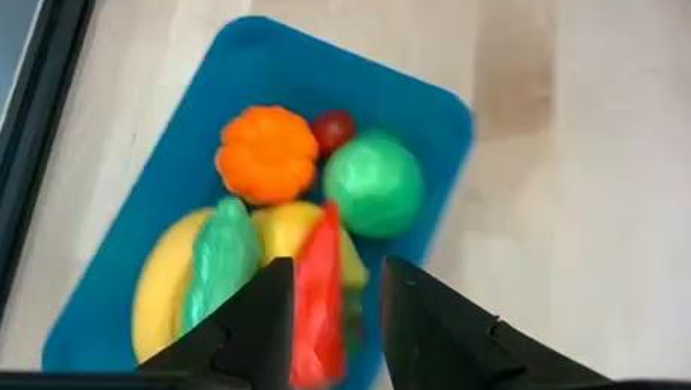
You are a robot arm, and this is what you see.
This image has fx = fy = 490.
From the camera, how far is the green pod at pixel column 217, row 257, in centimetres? 20.6
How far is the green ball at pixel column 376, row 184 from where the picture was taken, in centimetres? 22.7
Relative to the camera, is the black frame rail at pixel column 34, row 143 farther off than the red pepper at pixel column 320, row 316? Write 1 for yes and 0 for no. 1
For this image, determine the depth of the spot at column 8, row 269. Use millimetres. 240
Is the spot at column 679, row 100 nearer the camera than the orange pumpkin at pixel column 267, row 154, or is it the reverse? orange pumpkin at pixel column 267, row 154
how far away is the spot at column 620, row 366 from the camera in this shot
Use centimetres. 26.3
